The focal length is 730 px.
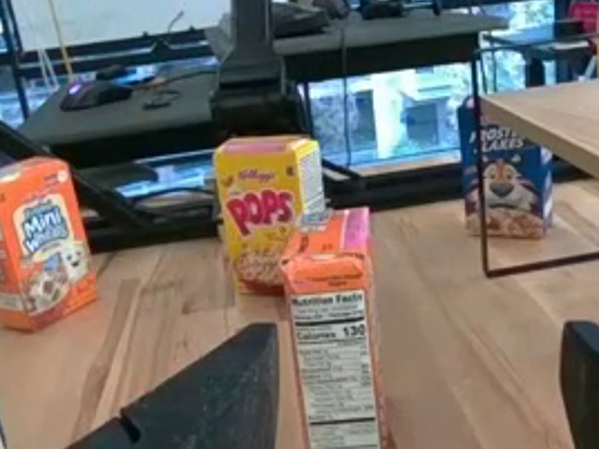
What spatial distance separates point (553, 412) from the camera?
15.68 inches

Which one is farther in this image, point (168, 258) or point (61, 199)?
point (168, 258)

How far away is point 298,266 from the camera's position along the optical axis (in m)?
0.341

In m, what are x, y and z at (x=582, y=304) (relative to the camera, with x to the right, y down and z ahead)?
(0.206, 0.059, 0.512)

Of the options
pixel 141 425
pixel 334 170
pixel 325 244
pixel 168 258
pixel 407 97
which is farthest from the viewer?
pixel 407 97

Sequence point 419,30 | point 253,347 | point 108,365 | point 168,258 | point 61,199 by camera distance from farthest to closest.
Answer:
point 419,30 > point 168,258 > point 61,199 > point 108,365 > point 253,347

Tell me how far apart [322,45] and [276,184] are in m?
0.611

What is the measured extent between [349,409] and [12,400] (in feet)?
0.846

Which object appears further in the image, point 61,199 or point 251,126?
point 251,126

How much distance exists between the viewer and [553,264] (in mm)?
584

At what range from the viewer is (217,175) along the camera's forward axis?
1.936ft

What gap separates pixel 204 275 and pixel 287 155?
163 millimetres

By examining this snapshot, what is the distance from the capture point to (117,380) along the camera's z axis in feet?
1.670

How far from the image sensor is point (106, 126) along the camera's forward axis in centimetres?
110.9

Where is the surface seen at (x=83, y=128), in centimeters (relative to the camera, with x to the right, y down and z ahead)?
(-32.3, -14.5, 112.4)

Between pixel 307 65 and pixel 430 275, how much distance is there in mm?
605

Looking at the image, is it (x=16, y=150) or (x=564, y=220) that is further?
(x=16, y=150)

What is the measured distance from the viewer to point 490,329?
50.0cm

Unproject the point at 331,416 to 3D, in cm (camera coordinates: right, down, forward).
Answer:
(1.7, 9.7, 36.5)

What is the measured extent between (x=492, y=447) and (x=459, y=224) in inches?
13.59

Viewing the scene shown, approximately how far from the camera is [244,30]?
2.376 feet

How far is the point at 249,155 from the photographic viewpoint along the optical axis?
57.3 cm

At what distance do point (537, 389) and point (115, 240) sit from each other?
48.5 centimetres
